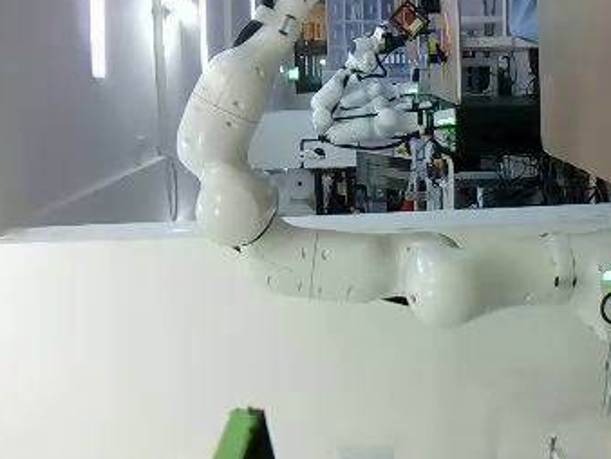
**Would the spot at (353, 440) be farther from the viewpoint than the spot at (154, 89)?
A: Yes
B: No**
B

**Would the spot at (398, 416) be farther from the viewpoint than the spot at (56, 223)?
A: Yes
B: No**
B

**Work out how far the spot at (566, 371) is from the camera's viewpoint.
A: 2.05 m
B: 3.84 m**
A

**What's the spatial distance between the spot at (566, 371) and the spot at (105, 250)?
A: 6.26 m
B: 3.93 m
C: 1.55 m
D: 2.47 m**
C

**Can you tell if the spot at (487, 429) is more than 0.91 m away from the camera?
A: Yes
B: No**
A

